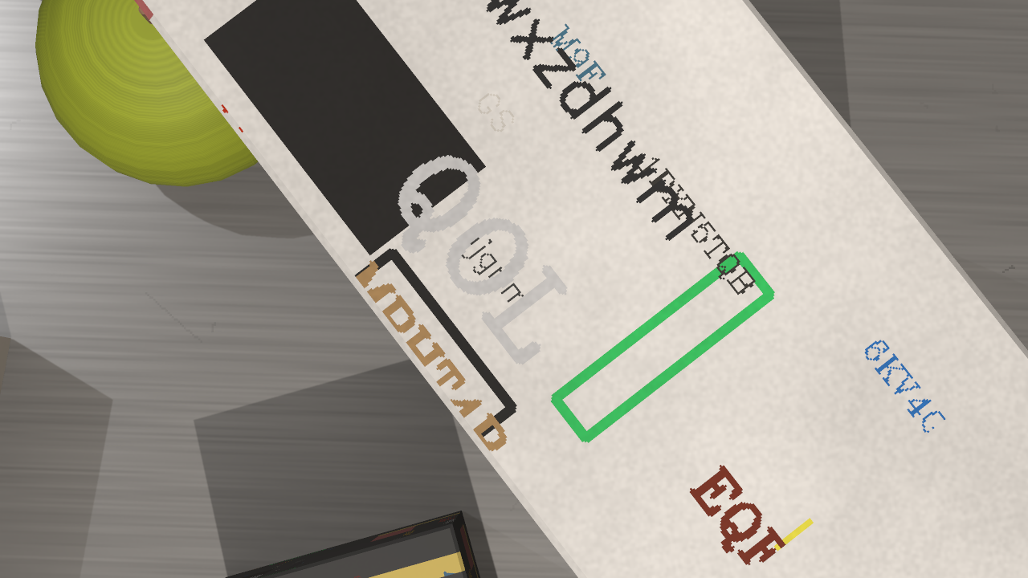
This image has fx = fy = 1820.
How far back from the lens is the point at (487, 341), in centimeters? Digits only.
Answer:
21
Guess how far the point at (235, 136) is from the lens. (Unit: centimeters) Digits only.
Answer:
45
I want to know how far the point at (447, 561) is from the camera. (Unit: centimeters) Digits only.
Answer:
42
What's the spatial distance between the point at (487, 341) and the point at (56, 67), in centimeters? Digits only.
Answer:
27
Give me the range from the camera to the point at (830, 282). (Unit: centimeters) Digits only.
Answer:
21
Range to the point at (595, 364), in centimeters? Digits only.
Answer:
21
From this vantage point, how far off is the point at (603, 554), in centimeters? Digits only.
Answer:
21
